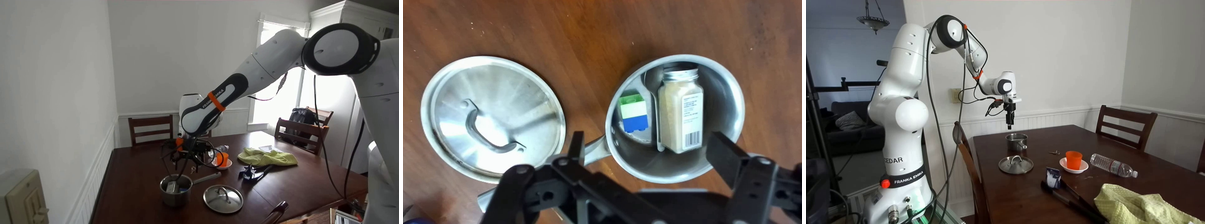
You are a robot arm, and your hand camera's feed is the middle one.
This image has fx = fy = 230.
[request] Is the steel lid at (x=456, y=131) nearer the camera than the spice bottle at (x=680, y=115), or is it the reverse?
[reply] the spice bottle
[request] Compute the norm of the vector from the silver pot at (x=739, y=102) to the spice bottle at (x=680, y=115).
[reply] 6.3 cm
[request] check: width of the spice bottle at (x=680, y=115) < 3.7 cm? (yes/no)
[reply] no
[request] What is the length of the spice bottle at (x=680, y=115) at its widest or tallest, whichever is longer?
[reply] 10.2 cm
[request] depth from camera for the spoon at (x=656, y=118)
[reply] 31.1 cm
